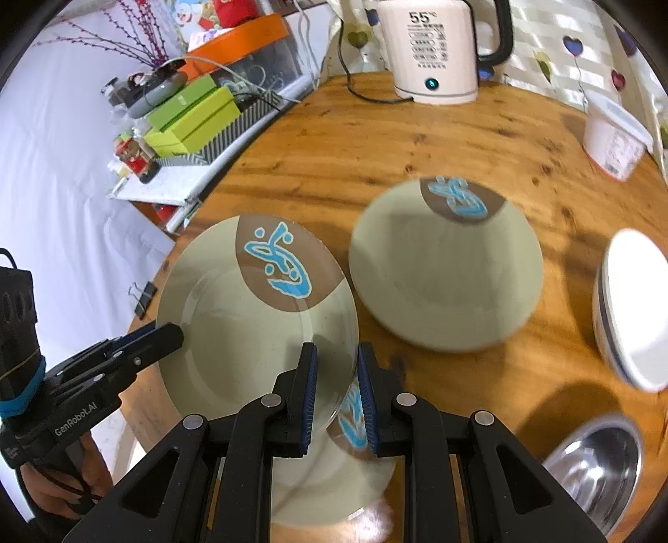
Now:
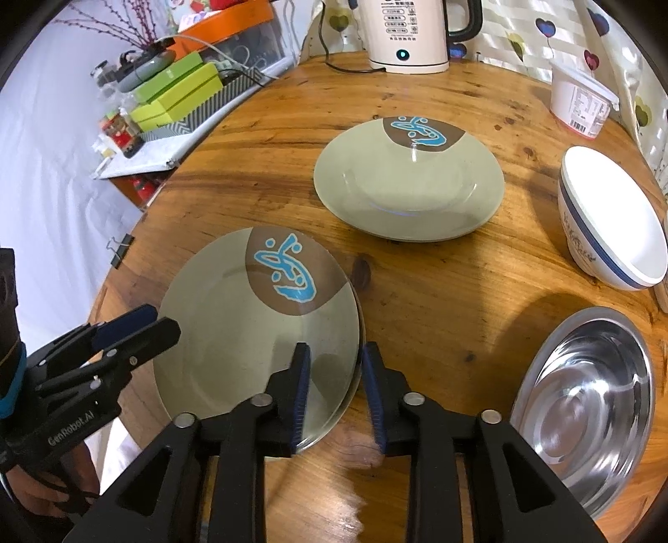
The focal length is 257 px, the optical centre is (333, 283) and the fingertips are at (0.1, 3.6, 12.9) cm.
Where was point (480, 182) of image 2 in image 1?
[521, 274]
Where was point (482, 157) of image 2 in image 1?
[524, 239]
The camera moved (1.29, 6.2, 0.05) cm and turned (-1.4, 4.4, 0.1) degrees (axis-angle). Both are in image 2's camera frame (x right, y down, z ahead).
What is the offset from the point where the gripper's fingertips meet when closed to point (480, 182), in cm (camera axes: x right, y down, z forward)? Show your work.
Match in image 1: (521, 274)
Lens distortion: too large to triangulate
Estimated depth: about 15.9 cm
Right of the camera: about 11.0 cm
Down from the camera: about -7.6 cm
From the fingertips = (right, down, depth) - fingertips = (11.0, -7.6, 15.9) - (0.1, 3.6, 12.9) = (10.9, -11.2, 3.0) cm
Is that point where the fingertips would close? no
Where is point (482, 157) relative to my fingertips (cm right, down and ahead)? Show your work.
Match in image 1: (524, 239)
Lens distortion: too large to triangulate
Estimated depth: about 16.5 cm
Right of the camera: about 12.1 cm
Down from the camera: about -10.2 cm
From the fingertips = (right, down, depth) - fingertips = (12.1, -10.2, 16.5) - (0.1, 3.6, 12.9) = (12.0, -13.8, 3.6) cm
Is that point where the fingertips would close? no
